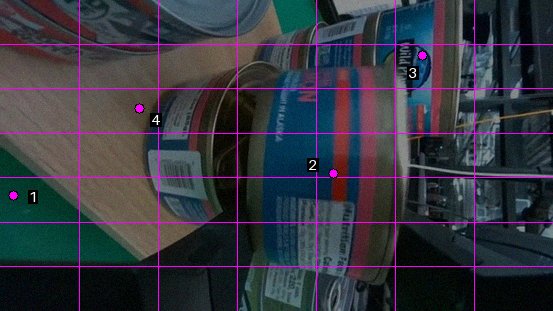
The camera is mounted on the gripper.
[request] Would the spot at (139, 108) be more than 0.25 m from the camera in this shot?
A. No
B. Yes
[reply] A.
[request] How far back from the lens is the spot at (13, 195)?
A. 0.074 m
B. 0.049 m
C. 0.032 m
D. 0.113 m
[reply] D.
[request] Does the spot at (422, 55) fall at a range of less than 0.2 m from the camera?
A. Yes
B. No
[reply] A.
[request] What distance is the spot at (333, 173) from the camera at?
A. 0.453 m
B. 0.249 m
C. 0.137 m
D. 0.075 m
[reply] D.
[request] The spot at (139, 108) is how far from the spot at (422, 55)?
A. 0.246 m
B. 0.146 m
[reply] B.
